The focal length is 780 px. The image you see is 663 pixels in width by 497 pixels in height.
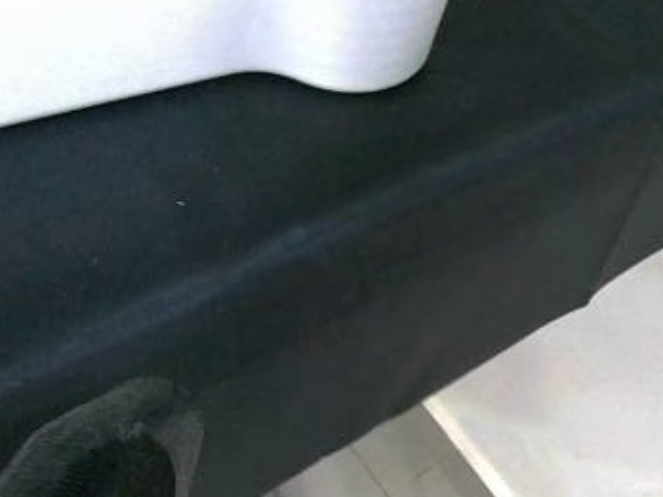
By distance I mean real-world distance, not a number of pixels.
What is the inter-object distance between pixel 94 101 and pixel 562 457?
63.1 cm

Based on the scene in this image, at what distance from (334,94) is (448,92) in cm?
4.0

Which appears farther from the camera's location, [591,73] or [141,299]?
[591,73]

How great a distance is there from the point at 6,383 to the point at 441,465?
76.8 cm

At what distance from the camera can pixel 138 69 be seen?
0.712ft

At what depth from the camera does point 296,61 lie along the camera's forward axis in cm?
23.0

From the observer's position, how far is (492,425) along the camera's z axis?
0.794 m

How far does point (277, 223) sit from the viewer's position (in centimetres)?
21.5

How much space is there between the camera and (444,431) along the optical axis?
857mm

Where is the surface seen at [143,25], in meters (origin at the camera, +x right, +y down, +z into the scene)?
(-0.048, -0.057, 0.207)

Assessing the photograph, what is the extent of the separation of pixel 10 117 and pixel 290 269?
8.3cm

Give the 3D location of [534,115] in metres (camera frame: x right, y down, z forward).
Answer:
(0.069, -0.045, 0.259)

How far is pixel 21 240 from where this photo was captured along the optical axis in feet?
0.661

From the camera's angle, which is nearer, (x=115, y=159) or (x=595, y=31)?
(x=115, y=159)

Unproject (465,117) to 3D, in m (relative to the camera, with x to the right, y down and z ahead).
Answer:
(0.044, -0.043, 0.253)

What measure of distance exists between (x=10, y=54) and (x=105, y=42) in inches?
0.90

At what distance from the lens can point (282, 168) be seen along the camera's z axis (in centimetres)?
22.8

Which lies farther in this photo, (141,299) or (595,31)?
(595,31)

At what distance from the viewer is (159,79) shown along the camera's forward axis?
223mm

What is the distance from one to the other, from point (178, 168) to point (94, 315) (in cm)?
5.1

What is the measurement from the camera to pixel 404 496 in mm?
881
